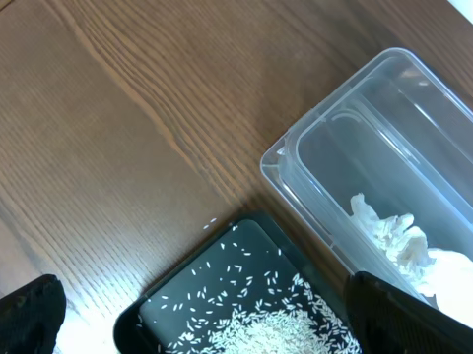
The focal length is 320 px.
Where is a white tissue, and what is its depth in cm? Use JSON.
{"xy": [438, 269], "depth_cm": 29.7}
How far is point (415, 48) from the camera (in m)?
0.37
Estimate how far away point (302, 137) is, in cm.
35.6
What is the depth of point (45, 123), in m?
0.36
